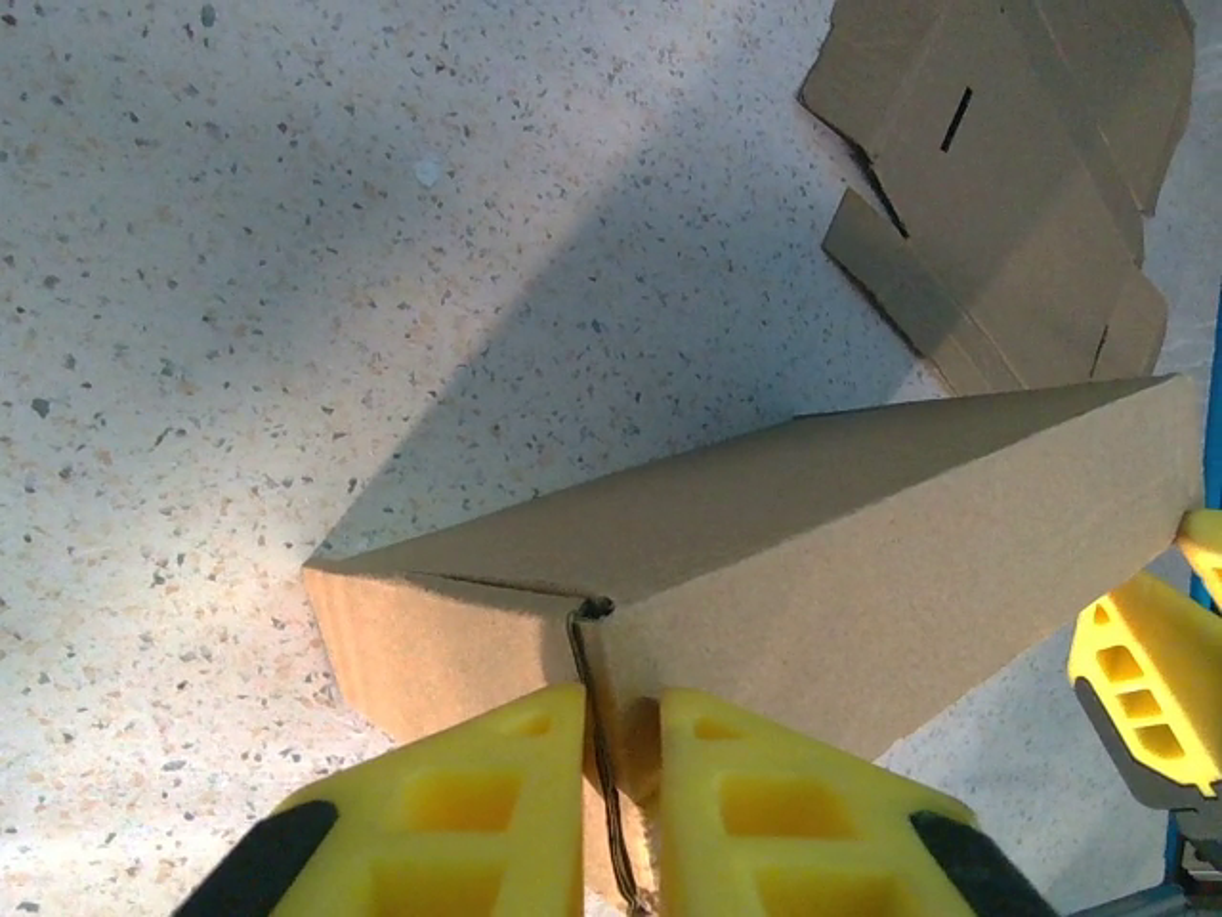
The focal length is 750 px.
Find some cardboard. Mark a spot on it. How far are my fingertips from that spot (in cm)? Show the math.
Where the fingertips would meet: at (621, 730), depth ≈ 9.3 cm
Cardboard: at (833, 572), depth ≈ 11.4 cm
Forward = object depth - fingertip depth = 11.4 - 9.3 = 2.1 cm
Right of the fingertips ≈ 3.3 cm
Down from the fingertips ≈ -1.7 cm
Distance = √(forward² + right² + down²) = √(2.1² + 3.3² + (-1.7)²) = 4.3 cm
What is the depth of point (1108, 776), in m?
0.498
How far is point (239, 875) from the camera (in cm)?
5.4
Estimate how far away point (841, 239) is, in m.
0.324
